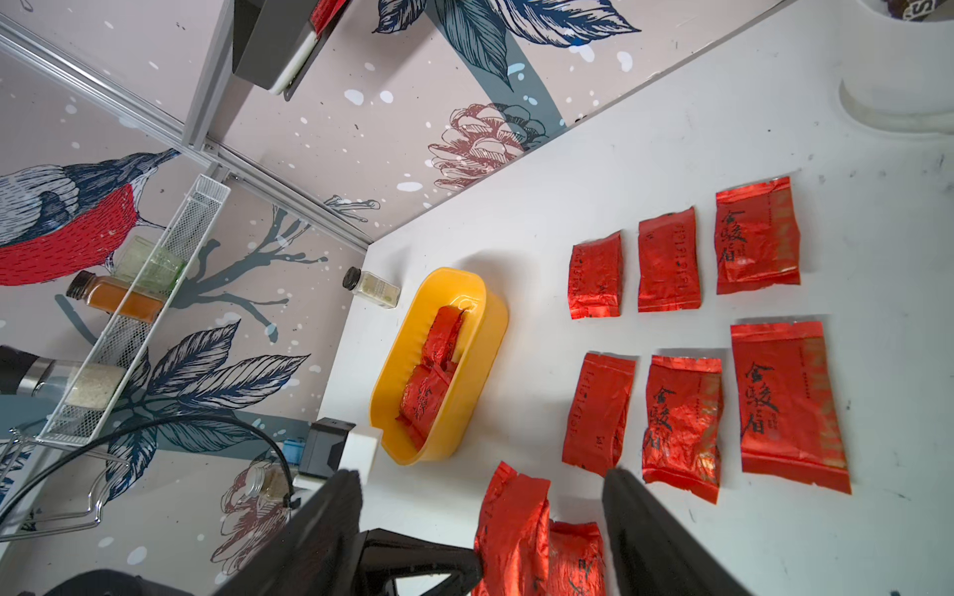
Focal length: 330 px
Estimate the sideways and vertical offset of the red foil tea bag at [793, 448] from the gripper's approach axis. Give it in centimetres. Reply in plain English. The in-plane displacement from the gripper axis to the red foil tea bag at [793, 448] amounts to 21.3 centimetres to the right and 10.1 centimetres down.
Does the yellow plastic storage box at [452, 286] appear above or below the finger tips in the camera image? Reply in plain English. In the camera image, the yellow plastic storage box at [452, 286] is above the finger tips.
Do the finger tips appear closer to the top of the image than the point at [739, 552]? Yes.
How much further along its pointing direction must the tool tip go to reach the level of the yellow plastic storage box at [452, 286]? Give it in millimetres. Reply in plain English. Depth-wise, along the approach, the yellow plastic storage box at [452, 286] lies in front of the fingers by 405 millimetres.
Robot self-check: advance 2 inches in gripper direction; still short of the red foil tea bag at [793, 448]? Yes
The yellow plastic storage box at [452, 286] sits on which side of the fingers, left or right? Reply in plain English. The lateral correction needed for the yellow plastic storage box at [452, 286] is to the left.
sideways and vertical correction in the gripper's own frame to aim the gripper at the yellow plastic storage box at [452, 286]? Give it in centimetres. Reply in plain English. The in-plane displacement from the gripper axis to the yellow plastic storage box at [452, 286] amounts to 4.4 centimetres to the left and 13.3 centimetres down.
